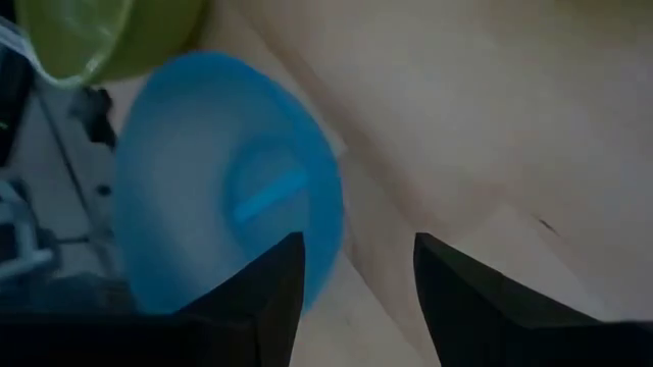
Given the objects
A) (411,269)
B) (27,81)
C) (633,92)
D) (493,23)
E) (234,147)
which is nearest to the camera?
(633,92)

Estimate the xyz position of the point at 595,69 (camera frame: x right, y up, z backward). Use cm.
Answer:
(11.2, 4.8, -13.8)

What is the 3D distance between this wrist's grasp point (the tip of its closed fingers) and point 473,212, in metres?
0.084

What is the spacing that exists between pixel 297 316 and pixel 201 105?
6.89 inches

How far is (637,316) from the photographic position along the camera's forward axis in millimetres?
135

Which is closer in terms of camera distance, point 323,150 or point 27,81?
point 323,150

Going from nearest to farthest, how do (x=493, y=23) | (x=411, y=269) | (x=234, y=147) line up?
1. (x=493, y=23)
2. (x=411, y=269)
3. (x=234, y=147)

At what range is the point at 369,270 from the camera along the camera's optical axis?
0.198m

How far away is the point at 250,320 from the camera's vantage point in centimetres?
5.5

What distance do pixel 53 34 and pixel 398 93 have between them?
0.276 meters

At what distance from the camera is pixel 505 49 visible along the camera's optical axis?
155 millimetres

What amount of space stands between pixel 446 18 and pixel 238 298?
0.168m

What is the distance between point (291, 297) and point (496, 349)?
1.78 inches

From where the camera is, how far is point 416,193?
181mm

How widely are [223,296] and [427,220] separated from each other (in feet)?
0.446

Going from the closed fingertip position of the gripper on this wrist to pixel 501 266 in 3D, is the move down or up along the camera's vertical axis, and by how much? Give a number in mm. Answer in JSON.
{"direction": "down", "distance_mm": 21}

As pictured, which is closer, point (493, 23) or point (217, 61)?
point (493, 23)

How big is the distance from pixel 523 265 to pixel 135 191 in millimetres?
245

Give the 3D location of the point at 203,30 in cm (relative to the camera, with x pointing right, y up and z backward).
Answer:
(-10.0, 12.4, -26.3)

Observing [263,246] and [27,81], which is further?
[27,81]

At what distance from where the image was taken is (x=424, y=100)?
0.176 m

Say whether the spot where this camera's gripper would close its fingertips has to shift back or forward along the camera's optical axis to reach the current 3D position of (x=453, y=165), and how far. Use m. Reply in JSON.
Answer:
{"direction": "forward", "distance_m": 0.061}

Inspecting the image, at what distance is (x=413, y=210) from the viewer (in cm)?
18.2

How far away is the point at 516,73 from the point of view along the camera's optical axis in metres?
0.153

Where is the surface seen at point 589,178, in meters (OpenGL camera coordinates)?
(0.111, 0.003, -0.141)

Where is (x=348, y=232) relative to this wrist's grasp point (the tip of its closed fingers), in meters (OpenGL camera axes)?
(0.002, -0.011, -0.095)

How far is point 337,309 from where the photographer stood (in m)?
0.211
